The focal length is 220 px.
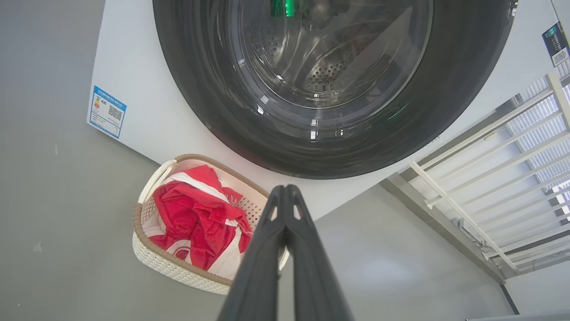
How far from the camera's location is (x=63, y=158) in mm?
442

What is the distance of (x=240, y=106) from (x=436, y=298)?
1488 mm

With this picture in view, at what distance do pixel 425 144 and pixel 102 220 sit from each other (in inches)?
25.56

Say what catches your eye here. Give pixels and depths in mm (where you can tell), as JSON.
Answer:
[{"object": "white front-loading washing machine", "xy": [133, 67], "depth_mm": 389}, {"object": "cream perforated plastic laundry basket", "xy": [168, 268]}]

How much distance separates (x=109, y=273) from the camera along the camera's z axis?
0.39 meters

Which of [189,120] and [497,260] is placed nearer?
[189,120]

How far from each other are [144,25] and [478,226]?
2500 millimetres

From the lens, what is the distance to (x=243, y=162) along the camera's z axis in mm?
511

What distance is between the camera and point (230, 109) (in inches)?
15.23

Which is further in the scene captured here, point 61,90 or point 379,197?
point 379,197

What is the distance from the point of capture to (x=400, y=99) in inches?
14.25

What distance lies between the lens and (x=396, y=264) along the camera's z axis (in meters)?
1.10

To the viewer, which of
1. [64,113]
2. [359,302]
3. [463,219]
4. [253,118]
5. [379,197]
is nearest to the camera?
[253,118]

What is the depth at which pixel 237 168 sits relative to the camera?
0.52m

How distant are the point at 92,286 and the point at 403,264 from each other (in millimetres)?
1299

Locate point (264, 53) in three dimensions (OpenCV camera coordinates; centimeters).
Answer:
(-3.9, -20.8, 37.9)

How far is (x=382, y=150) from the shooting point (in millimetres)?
402

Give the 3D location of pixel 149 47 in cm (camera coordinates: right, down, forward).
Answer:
(-24.0, -21.3, 36.3)
